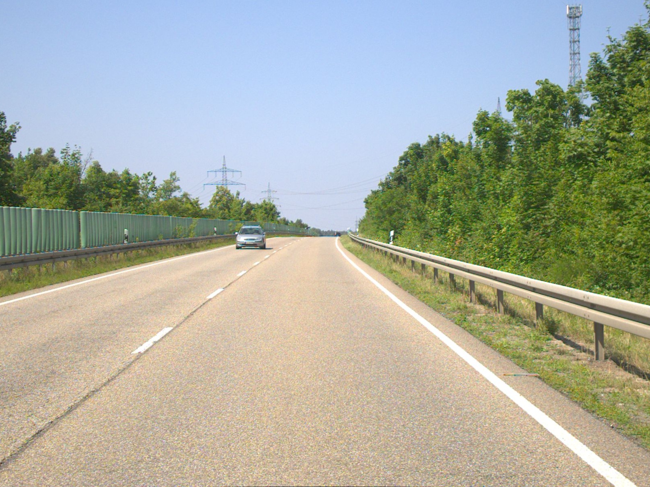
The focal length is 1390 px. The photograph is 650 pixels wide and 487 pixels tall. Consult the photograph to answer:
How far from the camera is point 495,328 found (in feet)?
67.7

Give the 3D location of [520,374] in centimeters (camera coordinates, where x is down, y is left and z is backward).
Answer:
(132, -198, -1411)

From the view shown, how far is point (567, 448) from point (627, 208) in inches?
795

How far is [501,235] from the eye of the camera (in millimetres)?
51727

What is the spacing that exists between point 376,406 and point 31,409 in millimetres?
2842

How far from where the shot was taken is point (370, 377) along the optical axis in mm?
13886

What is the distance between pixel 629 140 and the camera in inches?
1417

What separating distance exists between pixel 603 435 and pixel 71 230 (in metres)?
32.7

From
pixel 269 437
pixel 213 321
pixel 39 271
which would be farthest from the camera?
pixel 39 271

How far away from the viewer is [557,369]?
590 inches

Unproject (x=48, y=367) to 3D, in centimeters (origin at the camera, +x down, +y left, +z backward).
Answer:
(128, 287, -1445)

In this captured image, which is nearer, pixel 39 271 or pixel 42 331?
pixel 42 331

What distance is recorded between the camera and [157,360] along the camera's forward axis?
15167 millimetres

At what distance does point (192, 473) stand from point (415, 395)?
434 cm

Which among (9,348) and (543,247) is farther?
(543,247)

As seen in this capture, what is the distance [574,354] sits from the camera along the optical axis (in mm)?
16828

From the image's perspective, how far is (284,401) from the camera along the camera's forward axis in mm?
11883

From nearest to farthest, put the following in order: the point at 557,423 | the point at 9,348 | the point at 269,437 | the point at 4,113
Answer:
the point at 269,437 < the point at 557,423 < the point at 9,348 < the point at 4,113

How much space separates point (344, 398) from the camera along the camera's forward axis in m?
12.1

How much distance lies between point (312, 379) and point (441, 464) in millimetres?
4682

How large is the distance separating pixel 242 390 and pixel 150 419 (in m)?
2.06

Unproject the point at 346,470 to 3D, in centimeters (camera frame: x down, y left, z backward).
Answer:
(140, -13, -863)

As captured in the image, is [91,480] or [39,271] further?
[39,271]
